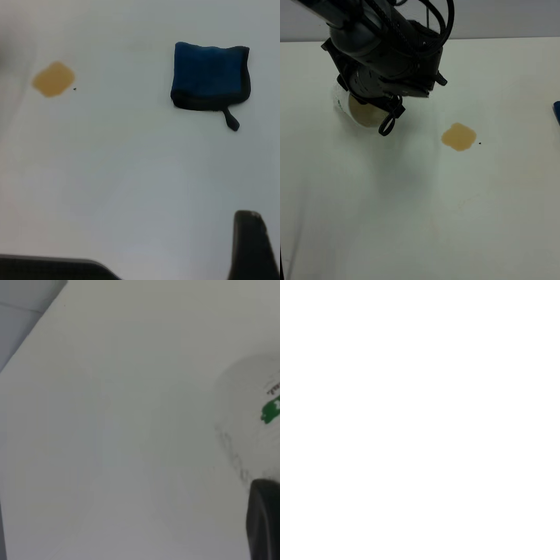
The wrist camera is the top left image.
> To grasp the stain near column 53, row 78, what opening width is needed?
0.058 m
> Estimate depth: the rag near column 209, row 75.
0.583 m
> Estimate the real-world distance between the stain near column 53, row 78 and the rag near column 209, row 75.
0.233 m
